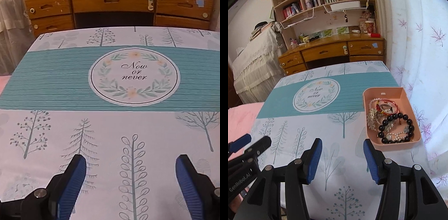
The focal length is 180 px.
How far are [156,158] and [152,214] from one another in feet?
0.281

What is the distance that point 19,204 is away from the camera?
2.90 inches

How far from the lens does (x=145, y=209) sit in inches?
8.38

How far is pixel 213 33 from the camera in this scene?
51.7 cm

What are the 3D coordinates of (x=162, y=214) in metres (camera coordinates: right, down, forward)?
(0.066, 0.141, 0.205)

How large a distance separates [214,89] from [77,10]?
3.100 feet

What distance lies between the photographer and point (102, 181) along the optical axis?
246 millimetres

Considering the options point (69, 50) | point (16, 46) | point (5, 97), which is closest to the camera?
point (5, 97)

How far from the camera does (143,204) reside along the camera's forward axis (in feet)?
0.714

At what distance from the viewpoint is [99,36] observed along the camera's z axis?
520 mm

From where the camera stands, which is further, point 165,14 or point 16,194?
point 165,14

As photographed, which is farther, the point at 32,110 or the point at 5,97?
the point at 5,97

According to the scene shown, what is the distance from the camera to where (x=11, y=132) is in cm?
31.6

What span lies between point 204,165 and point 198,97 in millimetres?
149

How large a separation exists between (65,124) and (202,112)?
25.2 cm

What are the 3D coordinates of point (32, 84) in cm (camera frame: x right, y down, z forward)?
(-18.8, -6.0, 40.1)

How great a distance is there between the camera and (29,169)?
0.266 m

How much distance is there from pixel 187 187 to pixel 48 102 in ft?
1.069

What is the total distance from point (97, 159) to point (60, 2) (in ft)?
3.336

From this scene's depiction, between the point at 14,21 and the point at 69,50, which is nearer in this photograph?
the point at 69,50

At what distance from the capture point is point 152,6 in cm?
88.1

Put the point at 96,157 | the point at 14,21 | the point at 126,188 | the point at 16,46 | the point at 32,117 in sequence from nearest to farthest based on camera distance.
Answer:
the point at 126,188
the point at 96,157
the point at 32,117
the point at 14,21
the point at 16,46

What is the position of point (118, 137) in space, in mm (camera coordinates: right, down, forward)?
(14, 46, 290)
